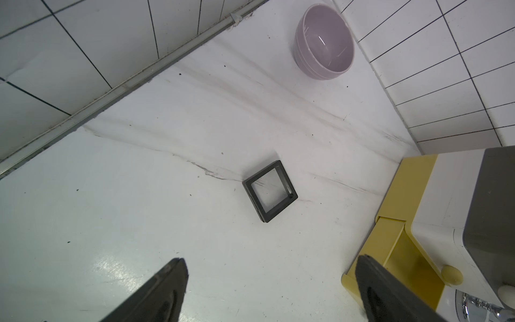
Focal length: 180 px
Gripper needs to face the yellow knob. What's the shift across and up/down? 332 millimeters to the right, 226 millimeters down
how far ahead along the gripper direction is the yellow knob Roughly 139 millimeters
